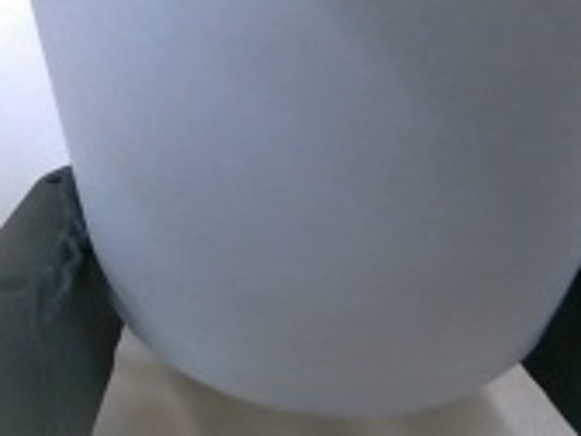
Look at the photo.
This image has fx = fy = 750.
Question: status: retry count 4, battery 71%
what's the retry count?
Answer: 4 retries

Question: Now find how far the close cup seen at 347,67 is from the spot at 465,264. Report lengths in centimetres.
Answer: The actual distance between the spot at 465,264 and the close cup seen at 347,67 is close to 2.2 centimeters.

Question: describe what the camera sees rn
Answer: A large pale grey rounded object fills most of the view, with a beige surface below it and dark grey-green material at the left.

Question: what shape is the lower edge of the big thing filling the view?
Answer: It's a smooth, rounded curve.

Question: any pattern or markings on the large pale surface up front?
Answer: No, plain and smooth

